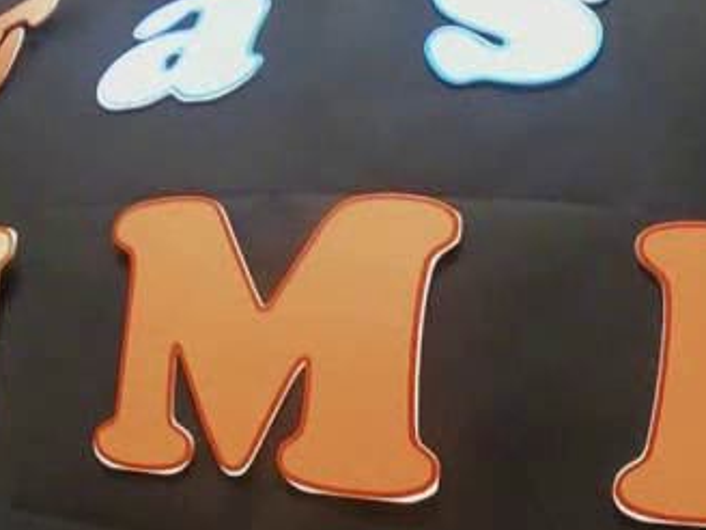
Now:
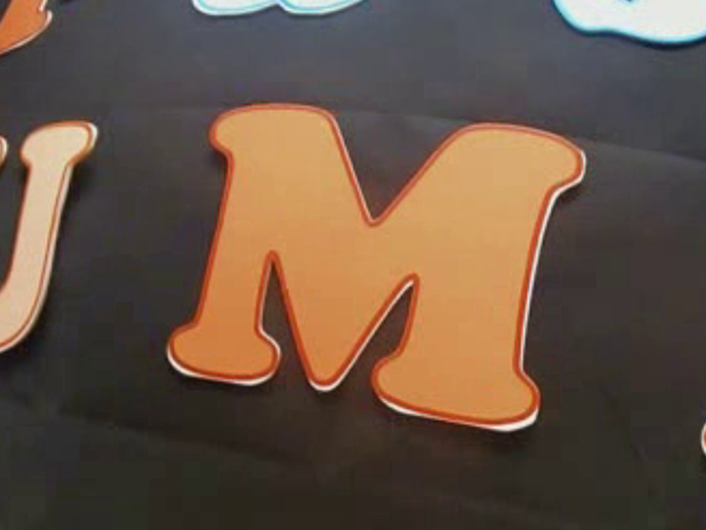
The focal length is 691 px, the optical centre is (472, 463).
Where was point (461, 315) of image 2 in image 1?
[354, 391]
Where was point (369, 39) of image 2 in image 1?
[254, 120]
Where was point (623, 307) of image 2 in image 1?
[515, 365]
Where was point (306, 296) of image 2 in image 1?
[209, 385]
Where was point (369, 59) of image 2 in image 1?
[255, 140]
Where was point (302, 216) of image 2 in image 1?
[199, 307]
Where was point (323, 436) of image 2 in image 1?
[244, 518]
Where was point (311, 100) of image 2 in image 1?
[201, 189]
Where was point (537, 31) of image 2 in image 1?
[411, 90]
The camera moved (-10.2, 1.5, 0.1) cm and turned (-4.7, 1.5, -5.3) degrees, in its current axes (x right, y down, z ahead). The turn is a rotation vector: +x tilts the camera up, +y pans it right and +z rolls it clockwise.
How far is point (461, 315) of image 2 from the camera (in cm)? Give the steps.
Same point in image 1: (354, 391)
Lens distortion: too large to triangulate
Estimated depth ≈ 59.8 cm
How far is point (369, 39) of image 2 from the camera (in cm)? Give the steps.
Same point in image 1: (254, 120)
Lens distortion: too large to triangulate
Estimated depth ≈ 58.8 cm
